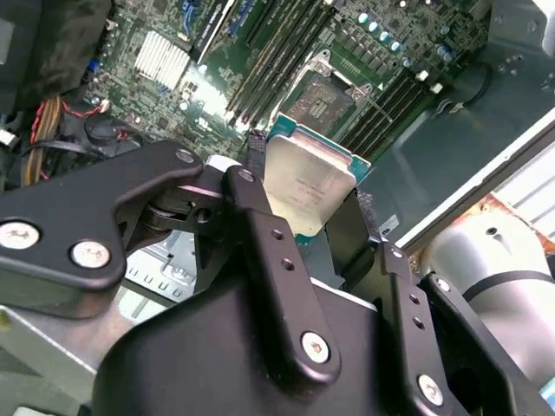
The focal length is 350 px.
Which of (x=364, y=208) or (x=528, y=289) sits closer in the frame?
(x=364, y=208)

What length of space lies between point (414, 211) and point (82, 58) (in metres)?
0.327

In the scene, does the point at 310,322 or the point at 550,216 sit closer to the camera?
the point at 310,322

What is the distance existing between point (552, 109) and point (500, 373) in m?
0.198

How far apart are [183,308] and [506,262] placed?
0.434 metres

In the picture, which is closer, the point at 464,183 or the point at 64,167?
the point at 464,183

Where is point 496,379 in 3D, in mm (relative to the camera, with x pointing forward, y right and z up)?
(84, 54, -43)

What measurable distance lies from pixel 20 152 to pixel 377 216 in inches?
13.82

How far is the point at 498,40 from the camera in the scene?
264 mm

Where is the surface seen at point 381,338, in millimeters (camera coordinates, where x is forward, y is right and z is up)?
(83, 26, -32)

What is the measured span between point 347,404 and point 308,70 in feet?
1.086

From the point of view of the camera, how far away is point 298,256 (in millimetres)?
83

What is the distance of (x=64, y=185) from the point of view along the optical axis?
73mm

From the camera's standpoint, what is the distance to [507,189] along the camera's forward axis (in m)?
0.431

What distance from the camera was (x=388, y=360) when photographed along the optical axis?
0.247 ft

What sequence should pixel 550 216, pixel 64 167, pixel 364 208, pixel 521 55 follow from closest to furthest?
1. pixel 364 208
2. pixel 521 55
3. pixel 64 167
4. pixel 550 216

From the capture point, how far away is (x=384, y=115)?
14.36 inches

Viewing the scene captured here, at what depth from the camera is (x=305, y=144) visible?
0.459ft

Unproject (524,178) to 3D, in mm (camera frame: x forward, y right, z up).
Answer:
(422, 308, 35)

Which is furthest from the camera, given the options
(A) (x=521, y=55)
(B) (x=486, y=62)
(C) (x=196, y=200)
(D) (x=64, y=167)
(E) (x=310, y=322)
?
(D) (x=64, y=167)

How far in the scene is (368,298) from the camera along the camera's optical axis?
104 millimetres

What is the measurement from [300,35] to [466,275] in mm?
329

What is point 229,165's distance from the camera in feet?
0.401
